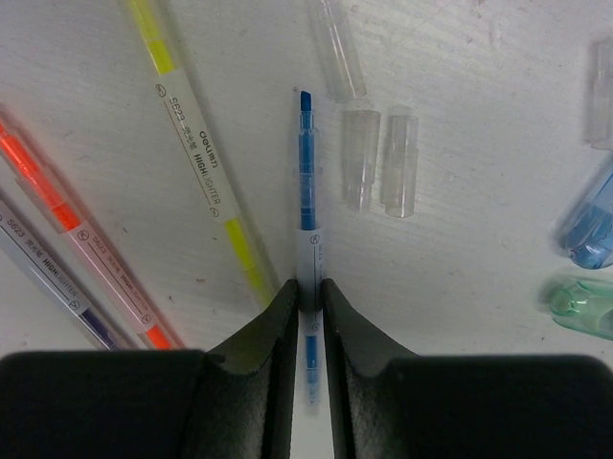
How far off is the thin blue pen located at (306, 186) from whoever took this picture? 12.7cm
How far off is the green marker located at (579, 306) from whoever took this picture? 15.1cm
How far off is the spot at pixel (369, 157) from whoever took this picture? 12.7cm
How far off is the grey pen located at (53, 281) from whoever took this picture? 13.7cm
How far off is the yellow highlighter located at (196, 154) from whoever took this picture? 12.0cm
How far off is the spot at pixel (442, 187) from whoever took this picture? 13.4cm
